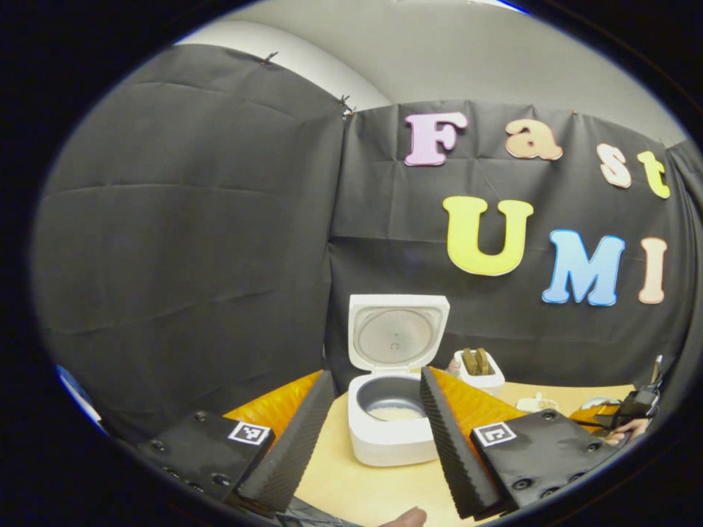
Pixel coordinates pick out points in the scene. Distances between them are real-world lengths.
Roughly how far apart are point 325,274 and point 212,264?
1.881ft

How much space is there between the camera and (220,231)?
69.3 centimetres

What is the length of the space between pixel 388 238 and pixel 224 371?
0.918 metres

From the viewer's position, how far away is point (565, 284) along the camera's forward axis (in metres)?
0.593

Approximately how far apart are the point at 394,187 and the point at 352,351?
0.807m

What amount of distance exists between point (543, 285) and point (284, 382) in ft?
3.904

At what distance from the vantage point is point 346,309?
3.593 ft

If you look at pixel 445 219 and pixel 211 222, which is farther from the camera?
pixel 445 219

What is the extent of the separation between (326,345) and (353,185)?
954 millimetres

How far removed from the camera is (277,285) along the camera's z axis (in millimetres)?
908

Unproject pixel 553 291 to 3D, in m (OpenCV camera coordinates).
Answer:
(0.749, 0.117, 0.627)

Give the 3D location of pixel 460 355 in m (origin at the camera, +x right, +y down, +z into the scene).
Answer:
(0.364, 0.359, 0.678)

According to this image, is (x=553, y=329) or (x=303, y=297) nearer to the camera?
(x=553, y=329)

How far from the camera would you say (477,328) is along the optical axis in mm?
807

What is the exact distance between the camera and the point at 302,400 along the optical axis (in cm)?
9.9

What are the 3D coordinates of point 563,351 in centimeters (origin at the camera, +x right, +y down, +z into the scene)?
(84.2, 40.9, 58.0)

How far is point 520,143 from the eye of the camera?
660 millimetres

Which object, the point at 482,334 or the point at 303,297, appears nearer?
the point at 482,334

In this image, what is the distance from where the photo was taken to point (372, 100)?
211.5 cm

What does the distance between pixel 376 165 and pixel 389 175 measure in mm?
101

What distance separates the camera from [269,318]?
0.873m
